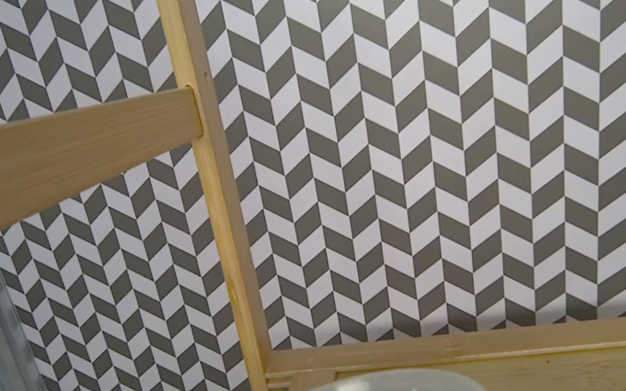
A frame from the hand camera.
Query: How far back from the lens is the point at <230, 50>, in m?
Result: 0.421 meters.
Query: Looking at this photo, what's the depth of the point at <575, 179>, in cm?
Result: 39.6 centimeters.
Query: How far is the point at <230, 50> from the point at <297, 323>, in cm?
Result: 24.8 centimeters.
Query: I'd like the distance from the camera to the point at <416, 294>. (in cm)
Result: 45.1 centimeters.
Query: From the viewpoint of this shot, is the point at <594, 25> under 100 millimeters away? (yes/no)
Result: No.
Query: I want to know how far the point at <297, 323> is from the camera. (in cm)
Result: 48.4 centimeters.
